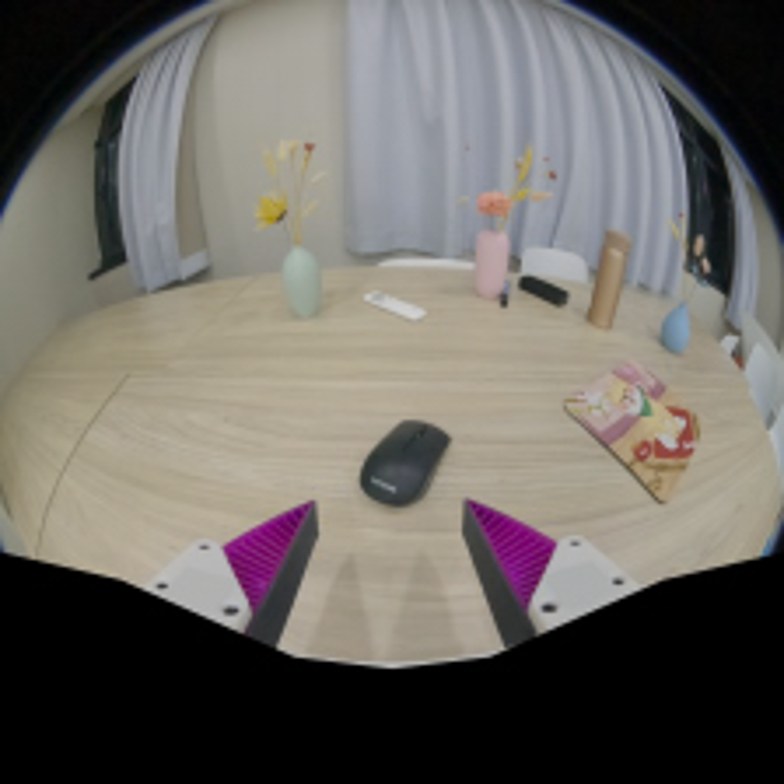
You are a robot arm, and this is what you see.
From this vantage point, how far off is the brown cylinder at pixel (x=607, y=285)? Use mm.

Around 475 mm.

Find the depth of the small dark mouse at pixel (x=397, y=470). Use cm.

The camera is 25.7 cm from the small dark mouse at pixel (x=397, y=470).

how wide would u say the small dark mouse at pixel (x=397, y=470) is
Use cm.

It measures about 5.6 cm.

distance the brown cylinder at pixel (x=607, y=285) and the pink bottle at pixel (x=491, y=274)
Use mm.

Looks like 251 mm.

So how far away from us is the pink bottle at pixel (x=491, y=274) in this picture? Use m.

I'd say 0.574 m.

